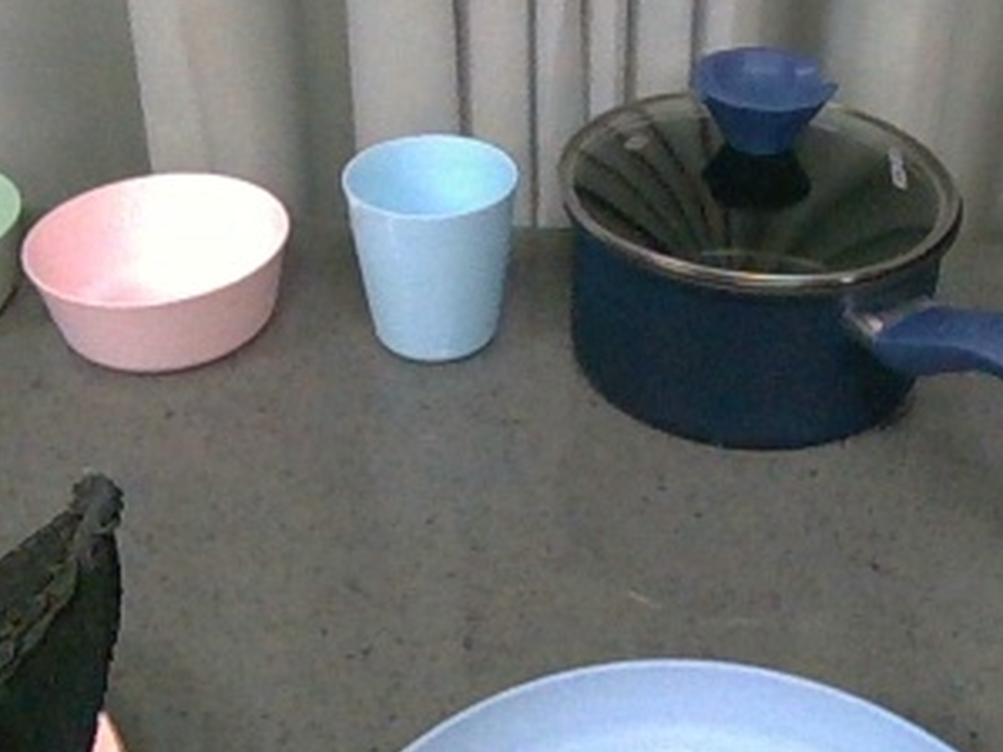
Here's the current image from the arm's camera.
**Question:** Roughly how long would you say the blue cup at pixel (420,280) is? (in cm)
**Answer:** 11.1

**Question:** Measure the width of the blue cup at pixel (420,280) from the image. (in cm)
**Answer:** 6.6

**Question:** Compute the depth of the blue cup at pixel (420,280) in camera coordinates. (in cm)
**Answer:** 58.6

